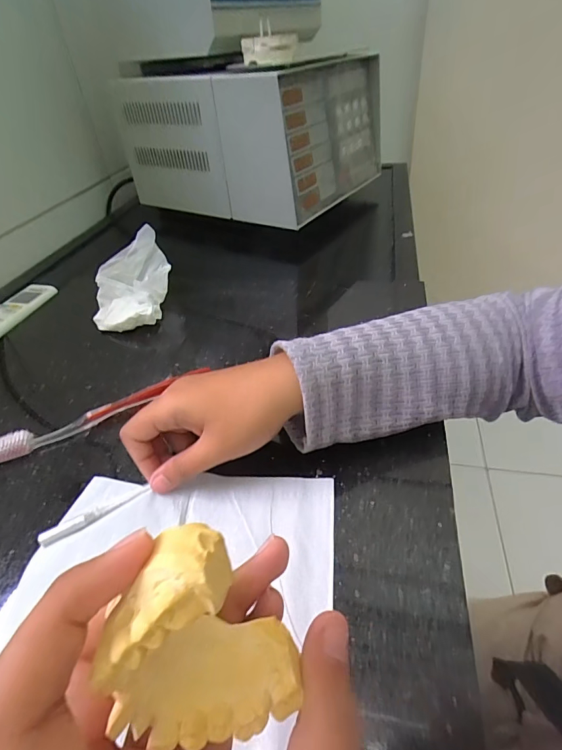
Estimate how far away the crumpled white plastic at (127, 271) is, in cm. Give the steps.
Endpoints: (146, 224), (145, 325)
Real size ~ 11.7 cm
Apparent size = sqrt((146 - 145)**2 + (325 - 224)**2) = 101 px
Focal length ~ 410 px
Depth = focal length * real size / apparent size = 410 * 11.7 / 101 = 47.5 cm
